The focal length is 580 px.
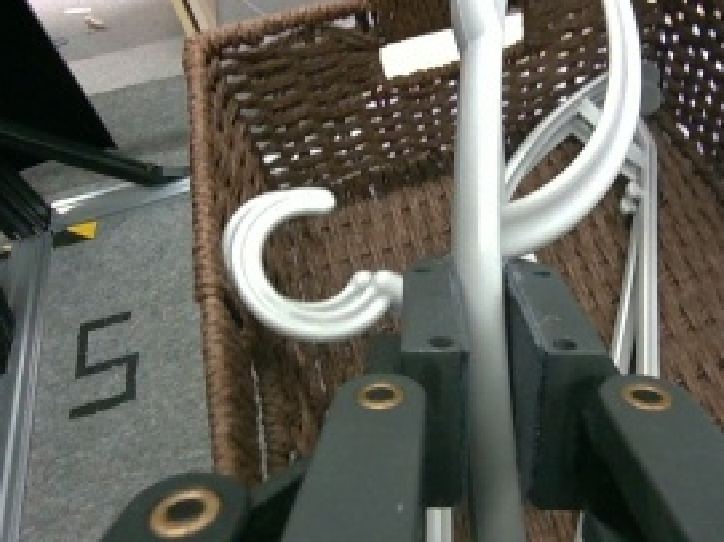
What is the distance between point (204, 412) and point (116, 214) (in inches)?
21.62

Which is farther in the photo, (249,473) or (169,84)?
(169,84)

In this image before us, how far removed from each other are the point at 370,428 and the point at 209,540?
0.019 m

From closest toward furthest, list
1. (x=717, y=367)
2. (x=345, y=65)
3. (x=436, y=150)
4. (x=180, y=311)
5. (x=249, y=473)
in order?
(x=249, y=473)
(x=717, y=367)
(x=345, y=65)
(x=436, y=150)
(x=180, y=311)

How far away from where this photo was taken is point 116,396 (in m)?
1.066

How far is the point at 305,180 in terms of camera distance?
35.2 cm

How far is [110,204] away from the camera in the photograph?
134.9cm

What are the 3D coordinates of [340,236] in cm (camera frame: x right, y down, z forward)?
(-1.1, -2.0, 34.0)

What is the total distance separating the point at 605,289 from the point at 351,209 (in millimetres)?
153

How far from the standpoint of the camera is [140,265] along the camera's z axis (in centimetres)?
123.1

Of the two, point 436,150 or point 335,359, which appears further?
point 436,150

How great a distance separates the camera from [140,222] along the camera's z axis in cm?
130.1

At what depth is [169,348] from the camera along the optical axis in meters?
1.103

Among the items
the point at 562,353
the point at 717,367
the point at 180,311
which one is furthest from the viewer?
the point at 180,311

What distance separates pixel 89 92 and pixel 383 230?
158.2 centimetres

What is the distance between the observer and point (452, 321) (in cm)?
8.4

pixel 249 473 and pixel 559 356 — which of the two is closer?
pixel 559 356

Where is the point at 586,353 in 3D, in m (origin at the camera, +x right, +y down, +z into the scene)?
(0.030, 0.011, 0.074)

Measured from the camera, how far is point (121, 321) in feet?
3.802

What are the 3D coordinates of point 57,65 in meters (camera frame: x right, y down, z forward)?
(-0.579, -0.396, 1.172)

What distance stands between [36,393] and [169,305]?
0.876 feet

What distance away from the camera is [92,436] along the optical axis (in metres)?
1.030

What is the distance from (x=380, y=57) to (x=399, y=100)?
0.029 meters
